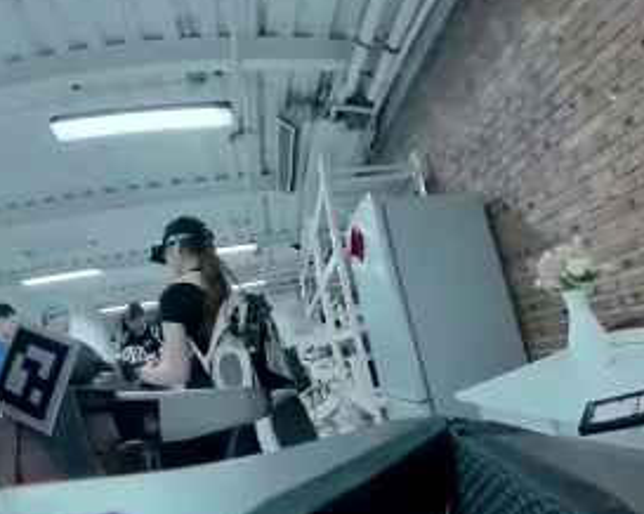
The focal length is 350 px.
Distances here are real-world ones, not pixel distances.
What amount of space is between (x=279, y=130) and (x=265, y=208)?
156.7 centimetres

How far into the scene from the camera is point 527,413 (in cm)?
59.1

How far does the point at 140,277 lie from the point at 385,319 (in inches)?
180.58

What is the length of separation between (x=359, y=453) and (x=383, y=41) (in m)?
2.290

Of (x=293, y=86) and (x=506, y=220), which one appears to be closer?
(x=506, y=220)

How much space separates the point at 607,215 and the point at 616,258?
149 millimetres

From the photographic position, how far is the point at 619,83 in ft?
2.454

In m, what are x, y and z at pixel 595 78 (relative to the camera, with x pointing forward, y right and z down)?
(0.832, 0.853, -0.597)

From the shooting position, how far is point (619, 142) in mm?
796

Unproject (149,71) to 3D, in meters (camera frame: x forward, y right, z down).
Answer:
(2.115, -1.139, -1.113)

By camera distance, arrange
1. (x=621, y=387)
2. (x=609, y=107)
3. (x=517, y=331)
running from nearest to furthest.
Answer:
(x=621, y=387), (x=609, y=107), (x=517, y=331)

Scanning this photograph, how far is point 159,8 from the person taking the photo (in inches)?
73.94

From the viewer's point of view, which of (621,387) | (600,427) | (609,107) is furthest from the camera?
(609,107)

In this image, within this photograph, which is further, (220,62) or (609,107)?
(220,62)

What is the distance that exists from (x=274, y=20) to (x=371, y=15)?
0.761 metres

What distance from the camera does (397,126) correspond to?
2.556 metres

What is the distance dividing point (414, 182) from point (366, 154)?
102.9 cm

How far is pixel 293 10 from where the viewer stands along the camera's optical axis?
2.020 metres

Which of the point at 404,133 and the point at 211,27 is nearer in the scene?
the point at 211,27

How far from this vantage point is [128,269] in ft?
16.131

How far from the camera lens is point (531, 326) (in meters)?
1.368

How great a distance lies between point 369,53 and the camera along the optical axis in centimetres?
190.1

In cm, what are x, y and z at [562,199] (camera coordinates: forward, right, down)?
(108.7, 87.5, -21.5)
